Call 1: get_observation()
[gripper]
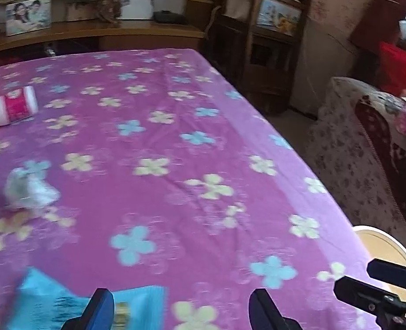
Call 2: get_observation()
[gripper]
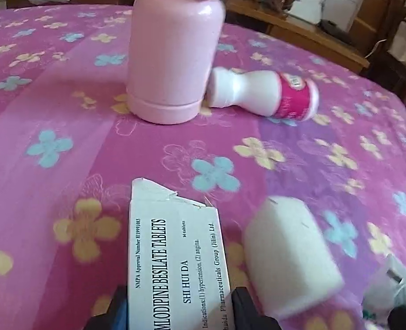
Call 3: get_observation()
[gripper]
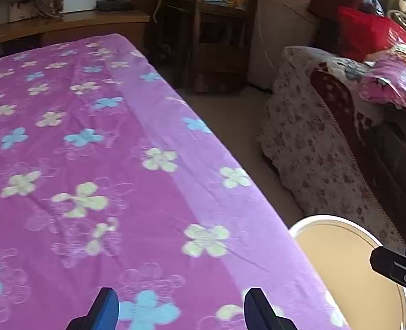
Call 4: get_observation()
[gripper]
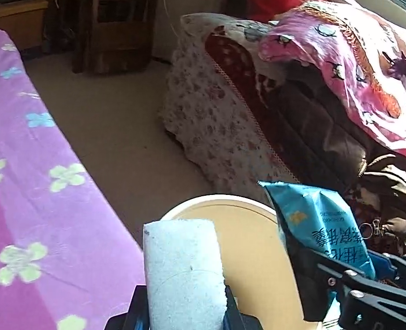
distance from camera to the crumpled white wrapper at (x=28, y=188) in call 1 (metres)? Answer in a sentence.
The range from the camera to the crumpled white wrapper at (x=28, y=188) in call 1 is 0.209m.
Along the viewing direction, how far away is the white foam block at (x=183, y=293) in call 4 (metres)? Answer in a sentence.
The range from the camera to the white foam block at (x=183, y=293) in call 4 is 0.089m.
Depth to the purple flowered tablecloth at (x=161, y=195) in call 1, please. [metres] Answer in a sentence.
The camera is separated from the purple flowered tablecloth at (x=161, y=195) in call 1 by 0.278m.
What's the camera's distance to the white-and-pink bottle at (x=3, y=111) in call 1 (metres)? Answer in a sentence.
The photo places the white-and-pink bottle at (x=3, y=111) in call 1 at a depth of 0.313m.
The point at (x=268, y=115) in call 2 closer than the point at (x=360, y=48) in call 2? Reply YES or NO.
YES
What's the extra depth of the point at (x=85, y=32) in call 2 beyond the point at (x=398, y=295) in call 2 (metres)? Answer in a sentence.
The depth of the point at (x=85, y=32) in call 2 minus the depth of the point at (x=398, y=295) in call 2 comes out to 0.251m.
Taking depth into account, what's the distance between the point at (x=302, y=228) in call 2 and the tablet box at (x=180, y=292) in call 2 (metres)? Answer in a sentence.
distance from the point at (x=302, y=228) in call 2 to the tablet box at (x=180, y=292) in call 2 is roughly 0.072m
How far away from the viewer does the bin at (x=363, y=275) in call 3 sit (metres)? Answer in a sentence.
The z-distance from the camera to the bin at (x=363, y=275) in call 3 is 0.395m.
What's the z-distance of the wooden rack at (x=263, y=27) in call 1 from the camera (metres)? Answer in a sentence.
The photo places the wooden rack at (x=263, y=27) in call 1 at a depth of 1.343m.
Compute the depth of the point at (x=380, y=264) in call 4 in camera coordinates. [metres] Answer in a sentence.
The point at (x=380, y=264) in call 4 appears at a camera distance of 0.163m.
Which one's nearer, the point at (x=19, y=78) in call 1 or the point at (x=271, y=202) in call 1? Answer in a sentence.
Of the point at (x=271, y=202) in call 1 and the point at (x=19, y=78) in call 1, the one nearer the lens is the point at (x=271, y=202) in call 1.
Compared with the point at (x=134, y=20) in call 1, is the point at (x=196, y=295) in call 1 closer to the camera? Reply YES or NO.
YES
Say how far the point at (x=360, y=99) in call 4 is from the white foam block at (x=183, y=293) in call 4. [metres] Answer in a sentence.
In the real scene, the point at (x=360, y=99) in call 4 and the white foam block at (x=183, y=293) in call 4 are separated by 0.631m, point to point.
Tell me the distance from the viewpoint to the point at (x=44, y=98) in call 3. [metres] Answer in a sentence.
Relative to the camera, the point at (x=44, y=98) in call 3 sits at a depth of 0.355m.
